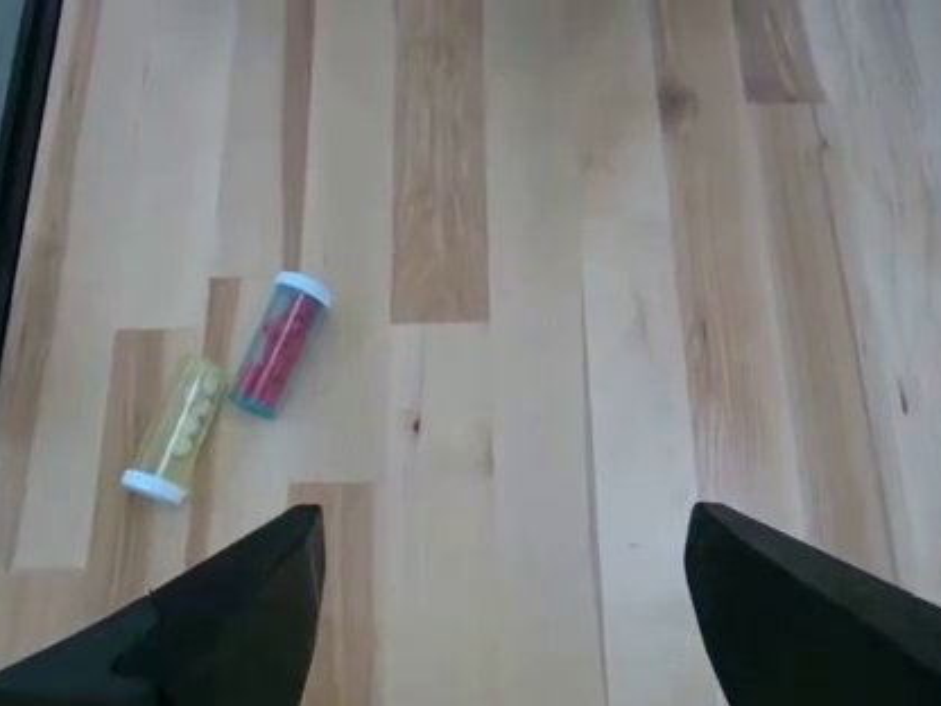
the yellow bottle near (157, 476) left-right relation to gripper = left
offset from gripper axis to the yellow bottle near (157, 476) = 0.129 meters to the left, 0.076 meters down
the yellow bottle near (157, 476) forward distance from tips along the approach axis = 0.181 meters
